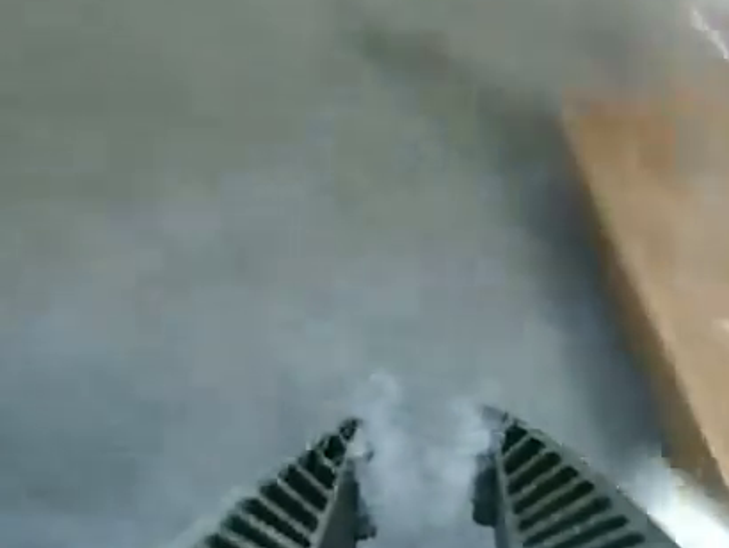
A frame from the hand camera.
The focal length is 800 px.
### What depth would a depth sensor at the camera report for pixel (523, 495), in cm? Leave out the unit.
10.6

### What depth would a depth sensor at the camera report for pixel (217, 25), in cm? Leave out the unit.
39.9

### What depth would a depth sensor at the camera report for pixel (84, 499), in cm? Leave out the unit.
29.7

### What depth would a depth sensor at the camera report for pixel (665, 29), in cm? Leave out the unit.
36.1

### What depth would a depth sensor at the camera report for pixel (296, 338), in cm? Leave out the unit.
31.6

### What depth would a depth sensor at the camera report for pixel (104, 322), in cm? Leave out the unit.
33.1

### What distance separates pixel (175, 239) from the camera, in cm? Leave out the unit.
34.5

